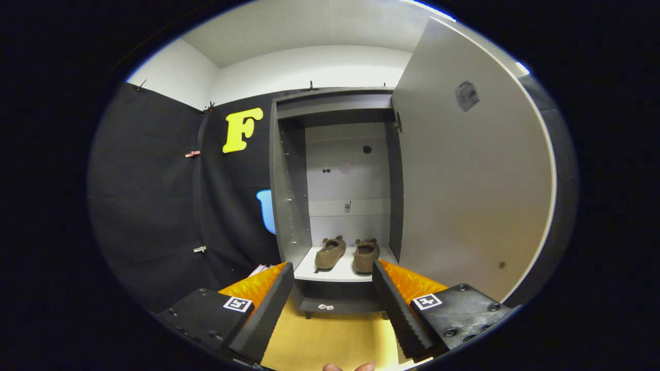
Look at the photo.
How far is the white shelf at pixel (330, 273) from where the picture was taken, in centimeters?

It's about 47.8 cm away.

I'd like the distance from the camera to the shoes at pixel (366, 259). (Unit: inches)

Somewhere near 18.7 in.

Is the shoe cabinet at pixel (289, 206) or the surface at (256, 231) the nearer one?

The closer one is the shoe cabinet at pixel (289, 206).

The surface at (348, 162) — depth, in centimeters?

Maybe 69.3 cm.

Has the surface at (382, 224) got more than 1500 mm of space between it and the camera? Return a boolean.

False

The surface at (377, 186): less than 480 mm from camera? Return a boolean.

False

